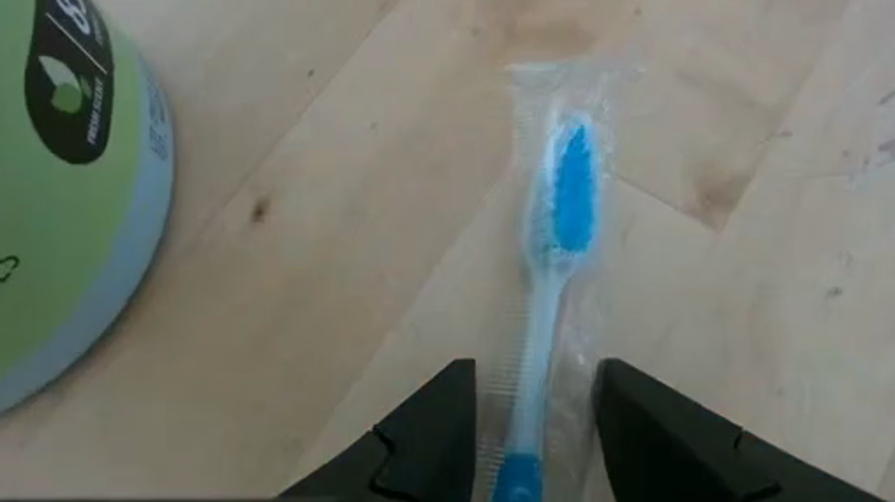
Query: Would sliding the blue-and-white wrapped toothbrush @ [550, 236] leftward in the image start closing the horizontal gap to the green wipes canister @ [0, 185]?
(a) yes
(b) no
Result: a
Query: If the photo were rotated 90 degrees counterclockwise, would the blue-and-white wrapped toothbrush @ [550, 236] appear below or above the green wipes canister @ [0, 185]?
(a) below
(b) above
Result: b
Query: Switching sharp focus from the blue-and-white wrapped toothbrush @ [550, 236] to the green wipes canister @ [0, 185], should the focus distance move farther or nearer?
(a) farther
(b) nearer
Result: b
